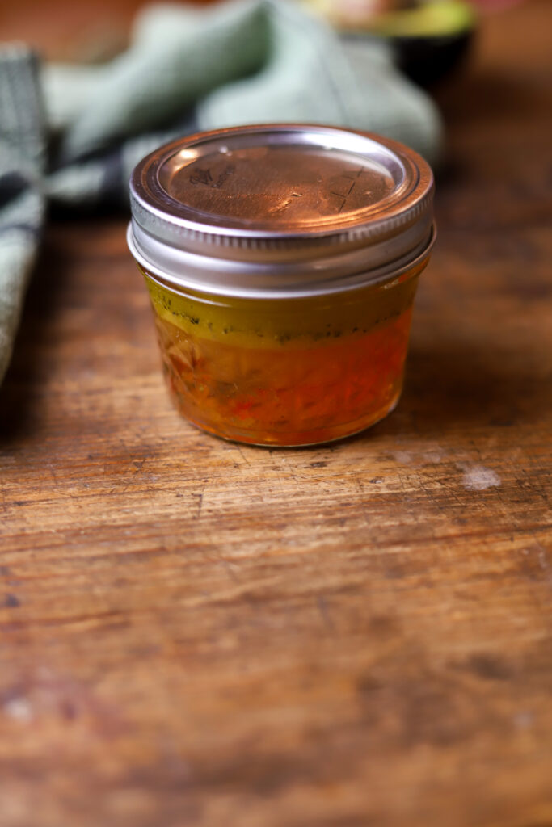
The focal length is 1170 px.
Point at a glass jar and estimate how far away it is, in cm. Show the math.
Pixel: (282, 275)
Opposite edges: (280, 124), (287, 444)
Size in pixels = √((287 - 280)² + (444 - 124)²) = 320 px
Actual size ≈ 7.7 cm
Distance = focal length × actual size / size in pixels = 1170 × 7.7 / 320 = 28.2 cm
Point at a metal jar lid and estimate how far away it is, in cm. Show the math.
Pixel: (279, 211)
Opposite edges: (132, 216), (430, 206)
Size in pixels = √((430 - 132)² + (216 - 206)²) = 298 px
Actual size ≈ 7.1 cm
Distance = focal length × actual size / size in pixels = 1170 × 7.1 / 298 = 27.9 cm
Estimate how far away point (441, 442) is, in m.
0.296
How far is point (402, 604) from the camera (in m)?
0.252
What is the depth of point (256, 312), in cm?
26.9
